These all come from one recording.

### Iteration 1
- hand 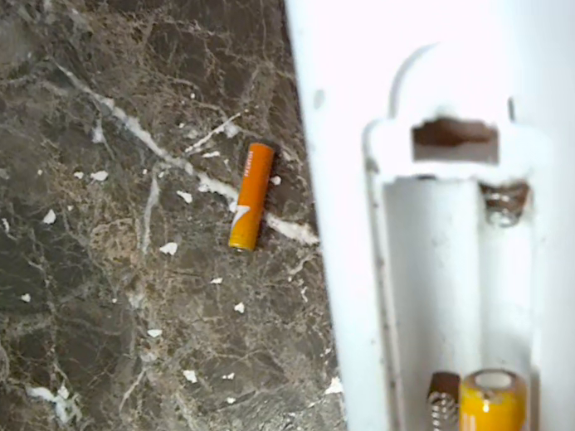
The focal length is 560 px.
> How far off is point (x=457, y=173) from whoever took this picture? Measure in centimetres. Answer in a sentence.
From the lens, point (x=457, y=173) is about 7.6cm away.

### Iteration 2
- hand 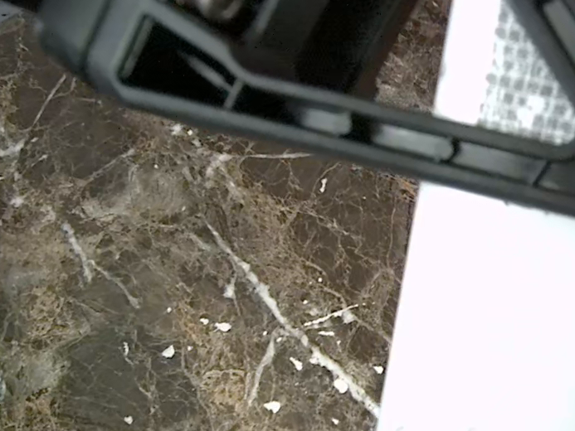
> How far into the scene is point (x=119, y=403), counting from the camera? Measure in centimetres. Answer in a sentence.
The camera's distance to point (x=119, y=403) comes out to 33.8cm.

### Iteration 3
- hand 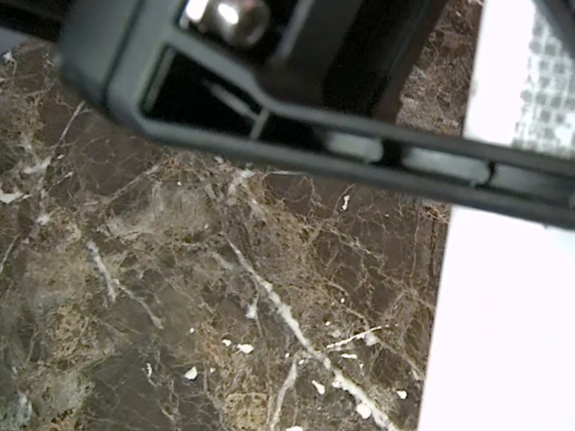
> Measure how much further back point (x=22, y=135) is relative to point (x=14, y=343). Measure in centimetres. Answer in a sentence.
Relative to point (x=14, y=343), point (x=22, y=135) is further back by 9.0cm.
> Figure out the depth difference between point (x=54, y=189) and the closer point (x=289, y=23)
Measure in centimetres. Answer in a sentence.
The front-to-back separation from point (x=289, y=23) back to point (x=54, y=189) is 35.8cm.
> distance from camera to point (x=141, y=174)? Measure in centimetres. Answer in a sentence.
The depth of point (x=141, y=174) is 42.1cm.
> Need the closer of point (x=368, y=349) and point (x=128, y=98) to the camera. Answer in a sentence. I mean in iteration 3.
For point (x=368, y=349) versus point (x=128, y=98), closer to the camera is point (x=128, y=98).

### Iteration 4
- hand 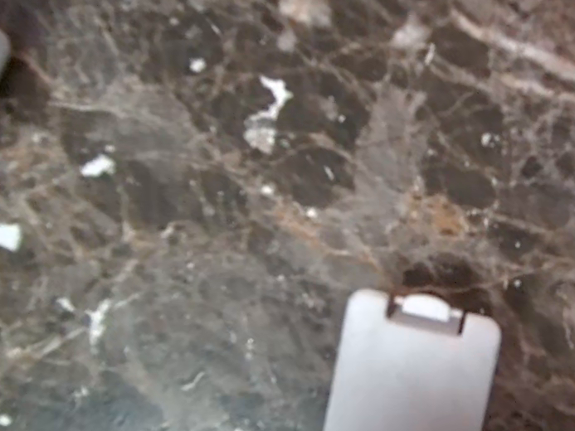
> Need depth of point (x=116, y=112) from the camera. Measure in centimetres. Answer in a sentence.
From the lens, point (x=116, y=112) is about 11.7cm away.
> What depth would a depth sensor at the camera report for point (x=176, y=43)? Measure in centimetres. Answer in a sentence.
Point (x=176, y=43) lies at roughly 11.5cm from the camera.
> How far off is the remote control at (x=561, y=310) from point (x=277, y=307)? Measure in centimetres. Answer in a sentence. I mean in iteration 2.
Point (x=277, y=307) and the remote control at (x=561, y=310) are 25.2cm apart.
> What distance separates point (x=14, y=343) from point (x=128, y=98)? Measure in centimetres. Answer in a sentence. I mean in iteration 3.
In the real scene, point (x=14, y=343) and point (x=128, y=98) are separated by 34.2cm, point to point.

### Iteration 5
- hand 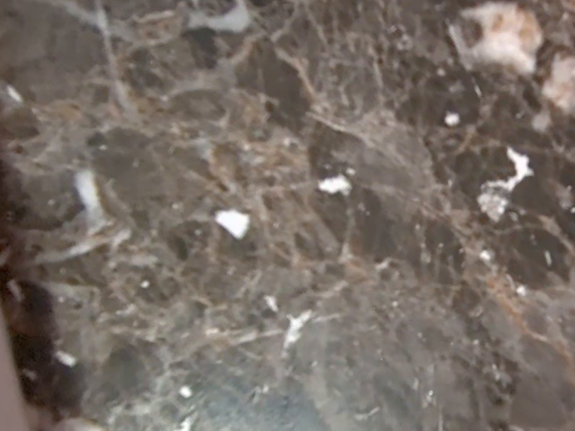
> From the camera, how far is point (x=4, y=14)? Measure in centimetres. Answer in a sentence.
The z-distance from the camera to point (x=4, y=14) is 13.8cm.
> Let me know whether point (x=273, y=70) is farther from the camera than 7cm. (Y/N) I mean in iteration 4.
Y

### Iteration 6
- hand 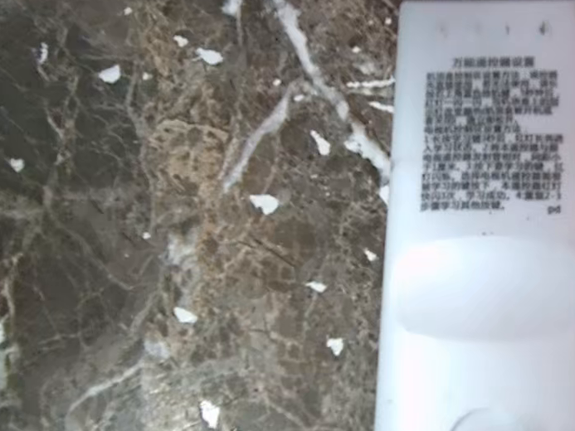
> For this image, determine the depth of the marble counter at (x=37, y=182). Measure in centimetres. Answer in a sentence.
From where the picture was taken, the marble counter at (x=37, y=182) is about 19.8cm away.
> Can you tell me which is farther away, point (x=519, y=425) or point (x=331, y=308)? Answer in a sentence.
Seen from the camera, of point (x=519, y=425) and point (x=331, y=308) the further one is point (x=331, y=308).
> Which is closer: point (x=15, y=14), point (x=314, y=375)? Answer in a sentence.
Between point (x=15, y=14) and point (x=314, y=375), the one closer to the camera is point (x=314, y=375).
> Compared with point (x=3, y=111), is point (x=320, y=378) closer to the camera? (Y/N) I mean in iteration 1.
Y
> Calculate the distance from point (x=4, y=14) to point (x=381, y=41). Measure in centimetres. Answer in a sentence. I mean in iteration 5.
Between point (x=4, y=14) and point (x=381, y=41), the distance is 7.5cm.
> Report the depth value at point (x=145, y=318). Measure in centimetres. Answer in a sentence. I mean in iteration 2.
The camera's distance to point (x=145, y=318) comes out to 35.8cm.
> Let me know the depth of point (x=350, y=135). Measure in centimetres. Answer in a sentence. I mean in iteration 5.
From the look of it, point (x=350, y=135) is 10.7cm from the camera.
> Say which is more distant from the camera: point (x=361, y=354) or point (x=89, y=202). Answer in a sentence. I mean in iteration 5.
Comparing point (x=89, y=202) and point (x=361, y=354), the more distant object is point (x=89, y=202).
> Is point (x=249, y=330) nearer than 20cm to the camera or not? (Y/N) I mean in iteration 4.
Y
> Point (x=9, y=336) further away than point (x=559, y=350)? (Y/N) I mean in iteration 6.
Y
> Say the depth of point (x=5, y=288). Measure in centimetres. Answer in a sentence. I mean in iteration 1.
Measured from the camera, point (x=5, y=288) is 32.4cm away.
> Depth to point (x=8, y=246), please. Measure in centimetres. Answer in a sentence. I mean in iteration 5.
Point (x=8, y=246) lies at roughly 13.1cm from the camera.
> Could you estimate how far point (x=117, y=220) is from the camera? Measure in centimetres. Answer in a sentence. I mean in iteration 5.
From the look of it, point (x=117, y=220) is 12.3cm from the camera.
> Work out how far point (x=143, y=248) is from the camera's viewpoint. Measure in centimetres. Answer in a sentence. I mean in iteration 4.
Point (x=143, y=248) lies at roughly 11.3cm from the camera.
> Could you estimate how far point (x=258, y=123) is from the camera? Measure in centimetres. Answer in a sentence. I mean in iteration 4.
Looking through the camera, point (x=258, y=123) is about 10.8cm away.
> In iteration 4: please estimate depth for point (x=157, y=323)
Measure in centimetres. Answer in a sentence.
In camera coordinates, point (x=157, y=323) has a depth of 11.1cm.
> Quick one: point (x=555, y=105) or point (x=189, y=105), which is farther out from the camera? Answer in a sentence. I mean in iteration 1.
Of point (x=189, y=105) and point (x=555, y=105), the one with the larger depth is point (x=189, y=105).
